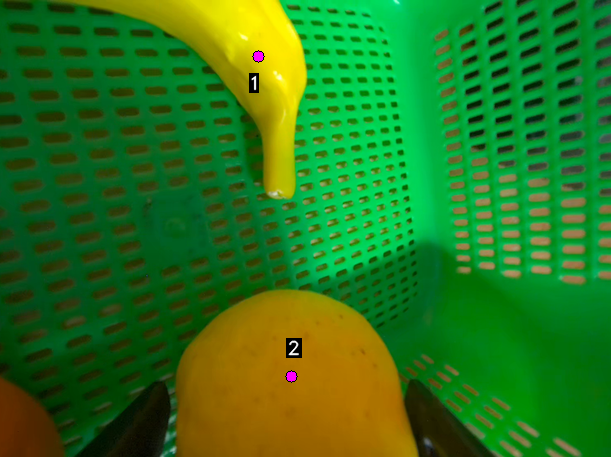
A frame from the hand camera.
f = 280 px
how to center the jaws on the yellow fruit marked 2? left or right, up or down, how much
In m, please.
0.003 metres to the right and 0.028 metres up
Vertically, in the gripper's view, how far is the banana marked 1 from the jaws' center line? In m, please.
0.097 metres up
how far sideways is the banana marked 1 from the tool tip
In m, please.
0.008 metres to the left
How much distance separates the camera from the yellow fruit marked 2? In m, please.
around 0.069 metres
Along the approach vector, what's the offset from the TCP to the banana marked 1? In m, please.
around 0.052 metres
